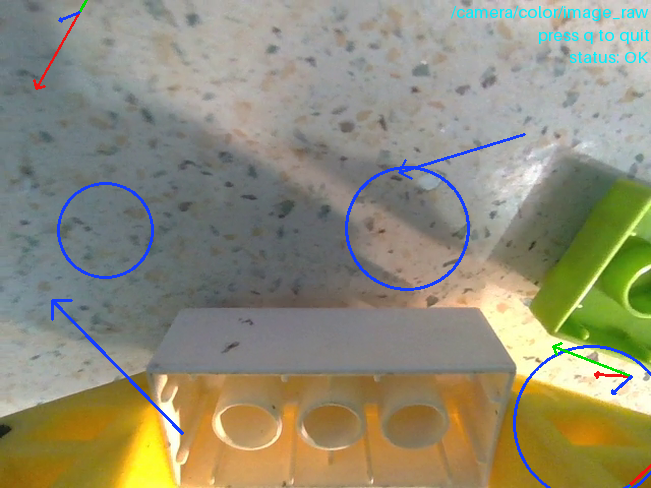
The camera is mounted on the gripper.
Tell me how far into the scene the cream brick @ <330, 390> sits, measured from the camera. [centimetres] The cream brick @ <330, 390> is at a depth of 7.4 cm.
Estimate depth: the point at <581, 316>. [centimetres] The distance between the lens and the point at <581, 316> is 8.4 cm.
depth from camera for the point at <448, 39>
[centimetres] Measured from the camera, the point at <448, 39> is 6.9 cm away.
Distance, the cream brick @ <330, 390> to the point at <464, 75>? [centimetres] In the real scene, the cream brick @ <330, 390> and the point at <464, 75> are separated by 6.3 cm, point to point.
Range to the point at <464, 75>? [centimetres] The depth of the point at <464, 75> is 7.1 cm.
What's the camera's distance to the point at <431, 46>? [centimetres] Relative to the camera, the point at <431, 46> sits at a depth of 6.9 cm.
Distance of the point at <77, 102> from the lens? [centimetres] The point at <77, 102> appears at a camera distance of 7.4 cm.
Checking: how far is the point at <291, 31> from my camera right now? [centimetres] The point at <291, 31> appears at a camera distance of 6.8 cm.
